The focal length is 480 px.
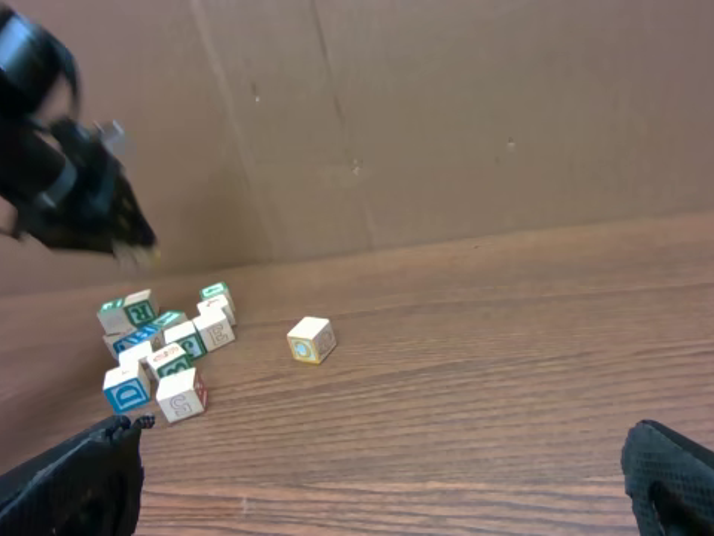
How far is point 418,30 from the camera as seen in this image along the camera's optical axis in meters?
0.520

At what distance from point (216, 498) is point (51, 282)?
0.673 meters

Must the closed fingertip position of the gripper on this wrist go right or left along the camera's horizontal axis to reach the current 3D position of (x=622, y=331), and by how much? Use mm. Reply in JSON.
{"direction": "right", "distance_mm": 212}

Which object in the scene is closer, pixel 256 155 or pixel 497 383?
pixel 497 383

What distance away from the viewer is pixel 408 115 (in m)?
0.564

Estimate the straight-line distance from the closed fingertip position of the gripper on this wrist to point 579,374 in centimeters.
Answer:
30.5

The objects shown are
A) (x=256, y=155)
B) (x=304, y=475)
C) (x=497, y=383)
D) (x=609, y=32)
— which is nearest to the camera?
(x=304, y=475)

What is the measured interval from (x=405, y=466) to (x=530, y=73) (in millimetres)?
427

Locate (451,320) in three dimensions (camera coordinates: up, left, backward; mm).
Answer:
(-51, -91, -457)

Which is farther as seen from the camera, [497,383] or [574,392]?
[497,383]

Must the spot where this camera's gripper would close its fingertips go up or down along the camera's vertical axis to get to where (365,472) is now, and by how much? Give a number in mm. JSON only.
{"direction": "down", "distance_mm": 102}

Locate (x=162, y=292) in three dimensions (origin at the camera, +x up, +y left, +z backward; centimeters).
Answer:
(-3.5, 27.2, -70.4)

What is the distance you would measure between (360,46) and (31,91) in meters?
0.317

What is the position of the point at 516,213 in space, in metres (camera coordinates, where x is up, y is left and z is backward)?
(0.068, -0.201, -0.589)

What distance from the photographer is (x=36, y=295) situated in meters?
0.811

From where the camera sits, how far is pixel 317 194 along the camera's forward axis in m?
0.639

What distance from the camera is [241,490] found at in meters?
0.336

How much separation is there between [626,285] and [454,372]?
0.194 meters

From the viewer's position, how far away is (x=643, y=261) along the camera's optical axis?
466 millimetres

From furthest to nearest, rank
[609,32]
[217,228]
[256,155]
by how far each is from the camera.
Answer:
[217,228] → [256,155] → [609,32]

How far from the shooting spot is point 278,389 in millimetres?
428

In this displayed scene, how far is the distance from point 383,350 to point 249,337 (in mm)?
160

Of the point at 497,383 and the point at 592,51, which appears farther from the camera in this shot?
the point at 592,51

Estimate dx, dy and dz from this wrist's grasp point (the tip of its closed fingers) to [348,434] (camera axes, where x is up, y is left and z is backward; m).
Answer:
(-0.088, 0.013, -0.263)

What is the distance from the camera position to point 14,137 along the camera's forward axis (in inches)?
15.42

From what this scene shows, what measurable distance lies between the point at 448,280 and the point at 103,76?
0.505 m

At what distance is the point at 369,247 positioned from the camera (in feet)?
2.160
